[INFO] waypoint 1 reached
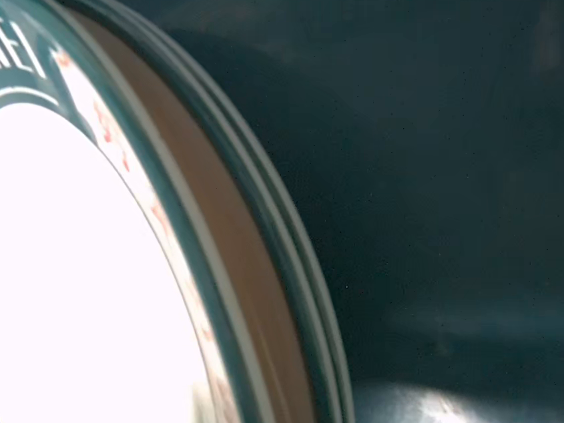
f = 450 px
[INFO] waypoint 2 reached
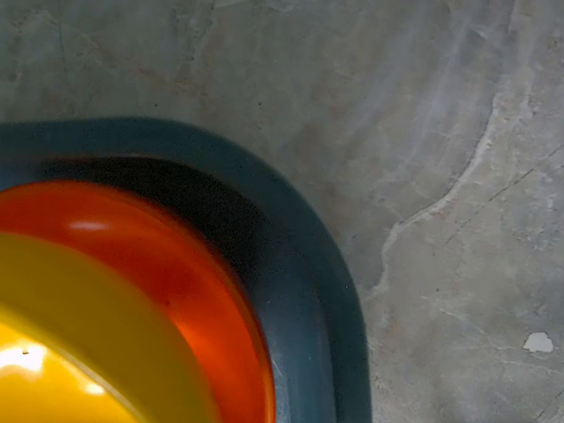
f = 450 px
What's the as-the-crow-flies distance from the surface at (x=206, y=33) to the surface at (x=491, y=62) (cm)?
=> 9.3
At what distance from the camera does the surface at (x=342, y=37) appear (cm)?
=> 15.8
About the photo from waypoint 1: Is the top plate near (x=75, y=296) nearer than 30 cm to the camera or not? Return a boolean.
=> true
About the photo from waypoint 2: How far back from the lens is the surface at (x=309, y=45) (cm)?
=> 15.9
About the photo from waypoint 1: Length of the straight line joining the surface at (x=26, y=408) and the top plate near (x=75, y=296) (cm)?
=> 6.7
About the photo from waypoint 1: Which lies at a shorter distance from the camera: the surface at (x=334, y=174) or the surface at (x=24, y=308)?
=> surface at (x=334, y=174)
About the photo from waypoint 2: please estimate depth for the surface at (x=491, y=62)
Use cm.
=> 15.5
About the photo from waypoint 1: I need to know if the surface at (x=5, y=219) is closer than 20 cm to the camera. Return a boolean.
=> true
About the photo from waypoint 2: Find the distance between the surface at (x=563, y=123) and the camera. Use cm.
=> 15.6
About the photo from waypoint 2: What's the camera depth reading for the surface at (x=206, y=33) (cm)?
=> 16.0
